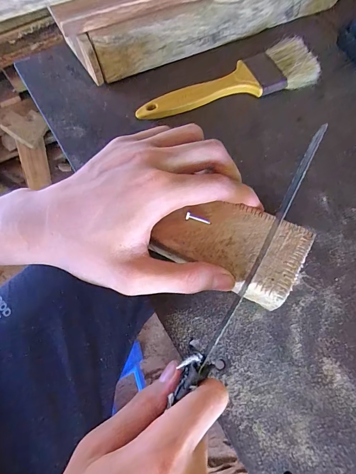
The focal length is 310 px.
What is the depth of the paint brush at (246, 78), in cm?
28.9
